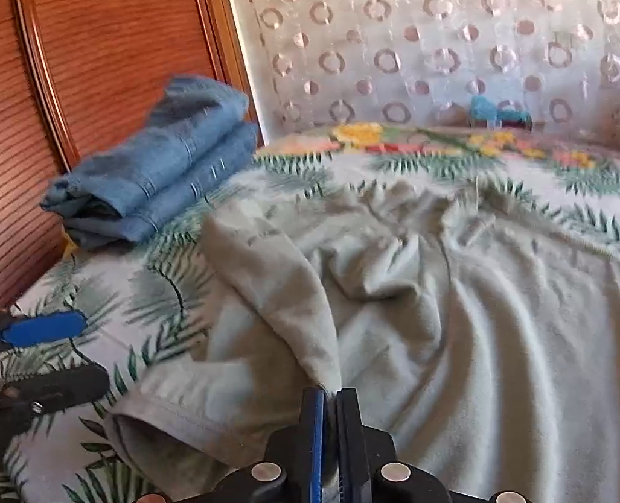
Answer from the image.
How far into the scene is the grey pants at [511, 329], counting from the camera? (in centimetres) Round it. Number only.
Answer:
16
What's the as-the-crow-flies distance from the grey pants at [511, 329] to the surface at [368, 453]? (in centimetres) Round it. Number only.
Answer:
11
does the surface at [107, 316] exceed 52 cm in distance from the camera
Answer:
Nope
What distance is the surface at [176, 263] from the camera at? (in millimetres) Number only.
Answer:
292
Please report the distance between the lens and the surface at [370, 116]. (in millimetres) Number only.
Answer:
2051
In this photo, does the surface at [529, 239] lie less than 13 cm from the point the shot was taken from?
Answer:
Nope
